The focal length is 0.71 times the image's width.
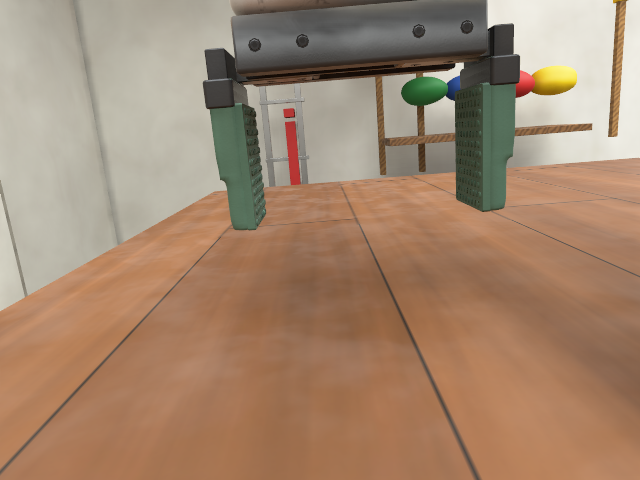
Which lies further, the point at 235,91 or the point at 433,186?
the point at 433,186

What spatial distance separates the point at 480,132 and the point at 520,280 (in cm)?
8.5

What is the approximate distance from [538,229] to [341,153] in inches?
87.13

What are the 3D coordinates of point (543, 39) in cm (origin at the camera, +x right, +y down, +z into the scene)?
(115.7, -103.8, 236.9)

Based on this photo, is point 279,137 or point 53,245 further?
point 279,137

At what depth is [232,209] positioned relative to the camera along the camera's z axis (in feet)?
0.628

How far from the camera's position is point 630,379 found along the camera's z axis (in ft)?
0.453

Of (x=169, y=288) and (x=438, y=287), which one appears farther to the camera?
(x=169, y=288)

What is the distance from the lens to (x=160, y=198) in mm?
2543

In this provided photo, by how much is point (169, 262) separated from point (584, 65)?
2.722m

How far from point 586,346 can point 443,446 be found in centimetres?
7.7

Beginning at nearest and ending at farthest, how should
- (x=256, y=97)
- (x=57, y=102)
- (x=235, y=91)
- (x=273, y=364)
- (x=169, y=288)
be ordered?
(x=273, y=364), (x=235, y=91), (x=169, y=288), (x=57, y=102), (x=256, y=97)

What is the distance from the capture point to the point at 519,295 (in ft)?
0.691

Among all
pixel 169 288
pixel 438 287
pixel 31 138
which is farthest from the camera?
pixel 31 138

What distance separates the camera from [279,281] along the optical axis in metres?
0.259

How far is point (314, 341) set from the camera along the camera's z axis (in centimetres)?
18.1

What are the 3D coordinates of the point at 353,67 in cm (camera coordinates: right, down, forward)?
(1.3, -6.8, 18.1)

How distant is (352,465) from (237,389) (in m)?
0.052

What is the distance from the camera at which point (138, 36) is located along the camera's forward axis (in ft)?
7.724

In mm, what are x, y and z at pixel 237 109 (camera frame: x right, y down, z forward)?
(-33, -52, 182)

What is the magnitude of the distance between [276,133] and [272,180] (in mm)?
304

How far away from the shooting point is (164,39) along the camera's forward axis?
235.8 cm

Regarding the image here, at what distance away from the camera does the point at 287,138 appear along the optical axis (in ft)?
7.461
